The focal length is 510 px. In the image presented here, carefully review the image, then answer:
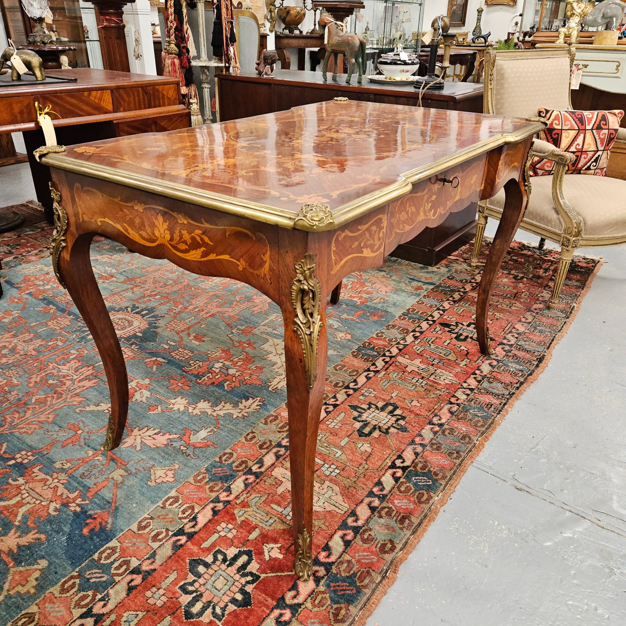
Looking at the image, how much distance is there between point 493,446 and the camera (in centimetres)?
177

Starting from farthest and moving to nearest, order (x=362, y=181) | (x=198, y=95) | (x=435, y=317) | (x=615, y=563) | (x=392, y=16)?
(x=392, y=16), (x=198, y=95), (x=435, y=317), (x=615, y=563), (x=362, y=181)

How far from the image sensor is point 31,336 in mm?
2311

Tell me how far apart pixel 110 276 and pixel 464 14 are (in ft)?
31.4

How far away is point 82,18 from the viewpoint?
17.0 feet

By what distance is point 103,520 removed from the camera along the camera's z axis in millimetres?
1437

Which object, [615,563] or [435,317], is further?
[435,317]

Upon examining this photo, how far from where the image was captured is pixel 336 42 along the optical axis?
3201mm

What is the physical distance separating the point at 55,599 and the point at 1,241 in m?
2.74

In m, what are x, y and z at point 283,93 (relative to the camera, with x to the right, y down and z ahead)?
(-0.21, -1.58, 3.70)

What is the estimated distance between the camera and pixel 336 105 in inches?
88.8

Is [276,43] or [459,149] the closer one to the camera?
[459,149]

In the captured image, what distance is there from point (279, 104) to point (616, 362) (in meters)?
2.81

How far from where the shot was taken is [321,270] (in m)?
1.02

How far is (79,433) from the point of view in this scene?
5.76 feet

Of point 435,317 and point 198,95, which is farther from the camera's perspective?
point 198,95

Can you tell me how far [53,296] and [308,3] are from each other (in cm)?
727

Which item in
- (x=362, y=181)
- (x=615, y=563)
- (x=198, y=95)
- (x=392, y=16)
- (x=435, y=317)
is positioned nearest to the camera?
(x=362, y=181)

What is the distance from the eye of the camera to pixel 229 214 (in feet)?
3.44

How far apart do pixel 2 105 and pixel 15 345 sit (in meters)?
1.23

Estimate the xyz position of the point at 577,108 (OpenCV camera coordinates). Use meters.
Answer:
(2.60, -2.01, 5.03)

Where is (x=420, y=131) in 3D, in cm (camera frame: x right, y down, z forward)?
(36, -61, 172)

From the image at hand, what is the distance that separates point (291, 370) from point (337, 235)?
295 millimetres
